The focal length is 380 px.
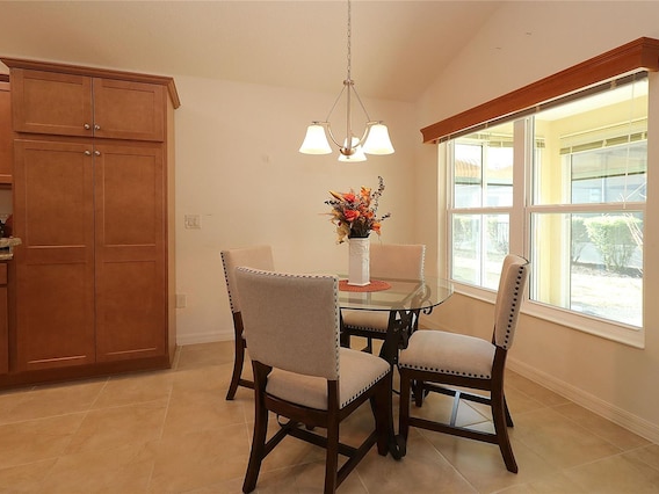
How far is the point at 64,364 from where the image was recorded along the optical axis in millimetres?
2681

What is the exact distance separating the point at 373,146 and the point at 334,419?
1.42 meters

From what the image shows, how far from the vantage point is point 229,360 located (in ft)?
10.2

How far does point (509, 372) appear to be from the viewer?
2.79 metres

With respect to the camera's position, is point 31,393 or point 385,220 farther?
point 385,220

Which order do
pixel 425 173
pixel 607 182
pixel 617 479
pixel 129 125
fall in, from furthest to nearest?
pixel 425 173, pixel 129 125, pixel 607 182, pixel 617 479

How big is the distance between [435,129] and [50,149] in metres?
3.05

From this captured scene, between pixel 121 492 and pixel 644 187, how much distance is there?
2.96m

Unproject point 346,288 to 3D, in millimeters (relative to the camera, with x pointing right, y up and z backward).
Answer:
(102, -243, -2230)

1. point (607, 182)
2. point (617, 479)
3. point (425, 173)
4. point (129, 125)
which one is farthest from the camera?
point (425, 173)

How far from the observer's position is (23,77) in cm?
251

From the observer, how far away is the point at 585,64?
2.12 metres

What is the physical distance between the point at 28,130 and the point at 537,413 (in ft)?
12.0

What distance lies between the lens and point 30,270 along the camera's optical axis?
2592 millimetres

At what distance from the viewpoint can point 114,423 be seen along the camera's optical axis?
217 centimetres

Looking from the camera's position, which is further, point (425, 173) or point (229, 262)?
point (425, 173)

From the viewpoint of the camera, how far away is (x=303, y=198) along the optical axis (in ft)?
12.3

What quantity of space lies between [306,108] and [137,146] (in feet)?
5.33

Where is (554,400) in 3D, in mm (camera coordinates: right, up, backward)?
(1424, -973, -2350)

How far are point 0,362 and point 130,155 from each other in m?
1.61

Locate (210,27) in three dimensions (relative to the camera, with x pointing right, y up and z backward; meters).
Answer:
(-0.90, 1.67, -2.90)

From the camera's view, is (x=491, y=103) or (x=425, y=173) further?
(x=425, y=173)

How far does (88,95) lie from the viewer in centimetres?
262
